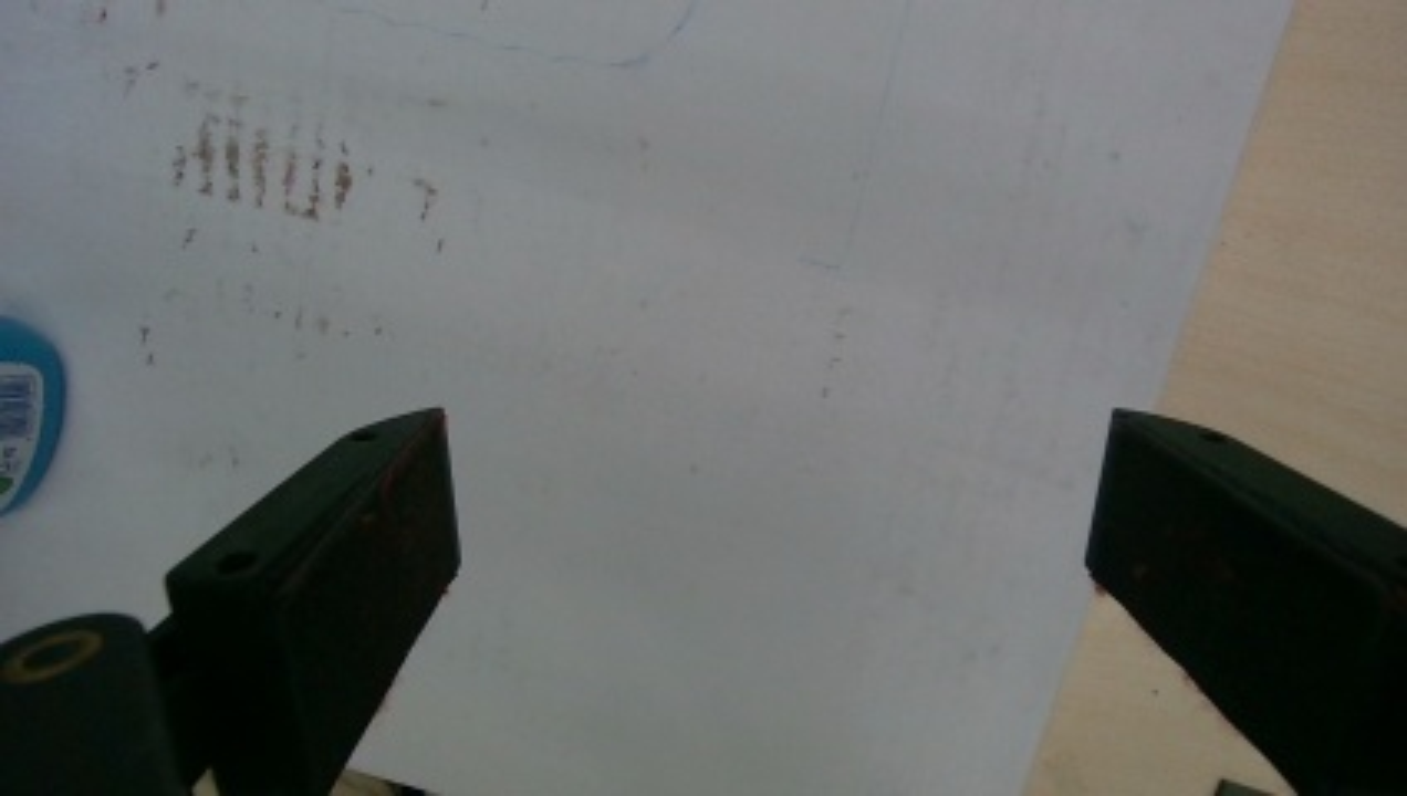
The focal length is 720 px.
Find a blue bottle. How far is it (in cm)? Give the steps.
Pixel: (38, 402)
Edges: (33, 333), (33, 492)
Size in pixels = 492 - 333 = 159 px
True size ≈ 6.6 cm
Depth = focal length × true size / size in pixels = 720 × 6.6 / 159 = 29.9 cm
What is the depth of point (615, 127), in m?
0.258
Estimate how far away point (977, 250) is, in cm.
23.5
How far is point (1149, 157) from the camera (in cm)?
22.6
